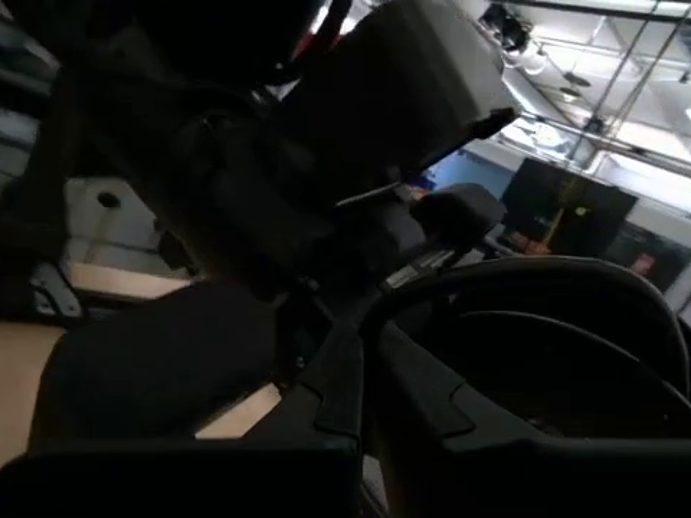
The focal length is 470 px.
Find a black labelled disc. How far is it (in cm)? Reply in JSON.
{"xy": [549, 369], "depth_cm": 12.7}
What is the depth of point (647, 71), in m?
3.933
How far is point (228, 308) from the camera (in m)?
0.088
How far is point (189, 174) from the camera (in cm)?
13.5
